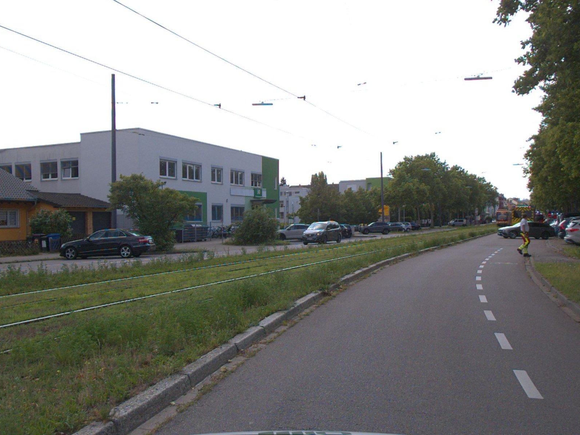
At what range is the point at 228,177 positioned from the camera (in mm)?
63625

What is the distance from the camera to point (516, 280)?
47.5 ft

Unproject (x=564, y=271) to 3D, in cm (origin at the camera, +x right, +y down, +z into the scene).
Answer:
(683, 128, 1479)

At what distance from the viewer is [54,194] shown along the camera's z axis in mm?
45030

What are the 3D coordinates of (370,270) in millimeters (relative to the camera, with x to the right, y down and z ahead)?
(2320, 1469, 17017)

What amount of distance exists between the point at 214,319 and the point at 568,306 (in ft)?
21.6

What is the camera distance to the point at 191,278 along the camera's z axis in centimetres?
1601

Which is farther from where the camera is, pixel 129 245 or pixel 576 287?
pixel 129 245

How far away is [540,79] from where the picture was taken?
17500 millimetres

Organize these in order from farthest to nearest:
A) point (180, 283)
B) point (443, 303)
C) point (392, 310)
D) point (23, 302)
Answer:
point (180, 283), point (23, 302), point (443, 303), point (392, 310)

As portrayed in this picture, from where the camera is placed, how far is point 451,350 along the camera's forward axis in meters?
6.89

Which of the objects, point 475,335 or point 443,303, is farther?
point 443,303

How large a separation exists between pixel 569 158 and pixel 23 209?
117 feet

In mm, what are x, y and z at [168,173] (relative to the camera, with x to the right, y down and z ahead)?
(-11169, -3852, 53427)

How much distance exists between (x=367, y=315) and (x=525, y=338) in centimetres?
239

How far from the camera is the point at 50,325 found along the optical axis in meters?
8.86

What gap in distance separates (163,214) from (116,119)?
8.10 meters

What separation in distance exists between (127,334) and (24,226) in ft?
129

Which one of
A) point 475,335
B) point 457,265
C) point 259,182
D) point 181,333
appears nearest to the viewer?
point 181,333

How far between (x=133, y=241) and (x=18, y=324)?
20946 millimetres

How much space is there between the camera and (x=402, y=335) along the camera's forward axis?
7837 millimetres

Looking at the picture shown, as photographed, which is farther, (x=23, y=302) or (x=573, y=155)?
(x=573, y=155)

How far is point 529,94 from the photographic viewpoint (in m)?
18.4
